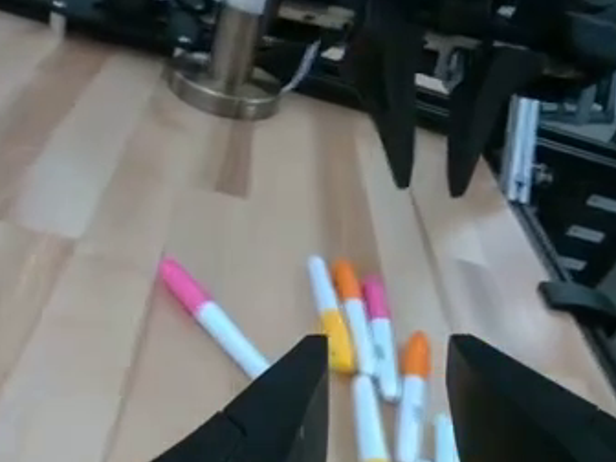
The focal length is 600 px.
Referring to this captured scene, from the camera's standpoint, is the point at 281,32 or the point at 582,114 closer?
the point at 281,32

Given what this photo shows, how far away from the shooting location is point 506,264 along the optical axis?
0.432 meters

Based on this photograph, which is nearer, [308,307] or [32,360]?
[32,360]

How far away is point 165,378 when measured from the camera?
262mm

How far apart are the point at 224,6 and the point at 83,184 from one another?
8.28 inches

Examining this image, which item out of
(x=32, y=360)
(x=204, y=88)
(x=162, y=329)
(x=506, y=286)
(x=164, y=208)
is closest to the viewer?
(x=32, y=360)

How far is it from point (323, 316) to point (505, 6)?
0.601 feet

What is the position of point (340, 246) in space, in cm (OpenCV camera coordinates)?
(2.2, 1.1, 39.0)

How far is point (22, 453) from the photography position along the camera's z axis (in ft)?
0.710

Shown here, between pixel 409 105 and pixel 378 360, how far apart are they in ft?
0.420

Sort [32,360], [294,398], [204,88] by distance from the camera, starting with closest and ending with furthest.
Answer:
[294,398] → [32,360] → [204,88]

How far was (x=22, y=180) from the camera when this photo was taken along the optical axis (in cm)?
35.2

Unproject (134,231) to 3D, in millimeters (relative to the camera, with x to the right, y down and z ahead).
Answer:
(-97, 1, 342)

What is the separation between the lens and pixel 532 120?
0.556 m

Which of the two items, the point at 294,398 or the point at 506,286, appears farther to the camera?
the point at 506,286

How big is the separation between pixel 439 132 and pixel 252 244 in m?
0.326

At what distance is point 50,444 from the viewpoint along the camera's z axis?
0.222 metres

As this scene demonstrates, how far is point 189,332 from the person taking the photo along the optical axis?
288 millimetres

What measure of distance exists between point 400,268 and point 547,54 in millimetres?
156

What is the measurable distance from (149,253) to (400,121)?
5.97 inches

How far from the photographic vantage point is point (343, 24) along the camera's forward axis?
1.009 feet

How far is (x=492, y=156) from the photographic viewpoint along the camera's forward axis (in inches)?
23.78

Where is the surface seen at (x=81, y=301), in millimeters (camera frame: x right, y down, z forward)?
(-107, 34, 286)
